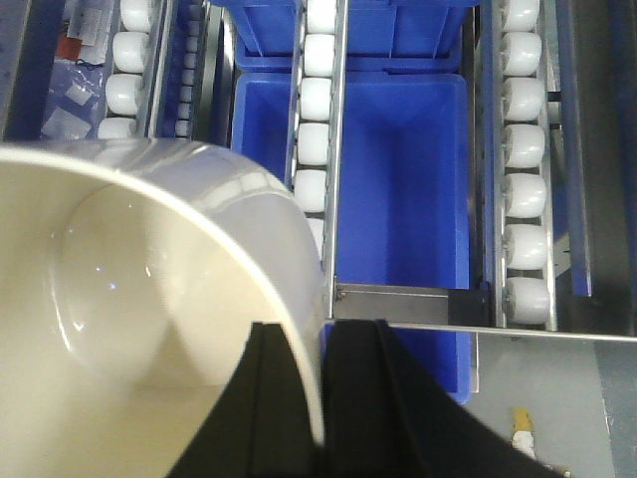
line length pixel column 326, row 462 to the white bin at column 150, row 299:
11.8 centimetres.
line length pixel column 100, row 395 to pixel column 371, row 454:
12.9 centimetres.
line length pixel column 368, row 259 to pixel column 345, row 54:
52.3 centimetres.
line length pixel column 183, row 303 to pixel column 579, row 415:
104.4 centimetres.
